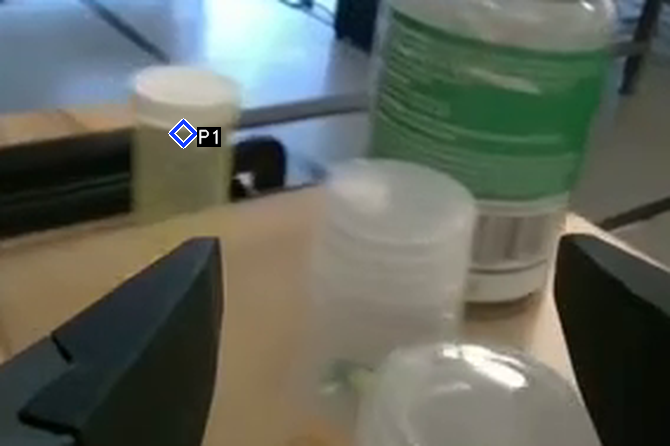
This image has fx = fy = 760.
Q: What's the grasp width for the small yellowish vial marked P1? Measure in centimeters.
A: Something like 2.4 centimetres.
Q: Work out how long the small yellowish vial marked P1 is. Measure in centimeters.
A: 3.6 centimetres or so.
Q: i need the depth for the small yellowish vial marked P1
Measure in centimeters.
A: 18.0 centimetres from the camera.
